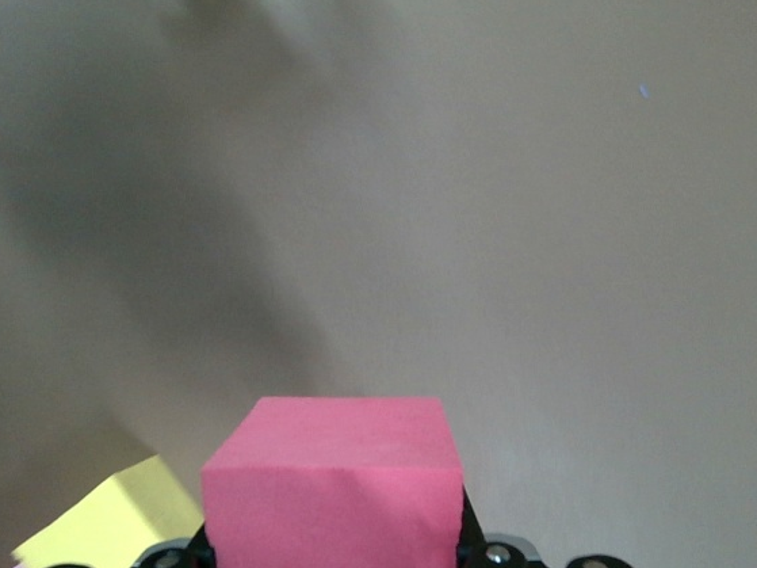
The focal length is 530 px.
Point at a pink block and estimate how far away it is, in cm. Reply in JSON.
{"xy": [333, 495], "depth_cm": 11.8}
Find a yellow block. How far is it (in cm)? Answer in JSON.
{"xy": [141, 509], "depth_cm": 26.6}
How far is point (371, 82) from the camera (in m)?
0.34
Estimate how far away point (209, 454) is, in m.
0.32
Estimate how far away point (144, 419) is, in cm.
31.9
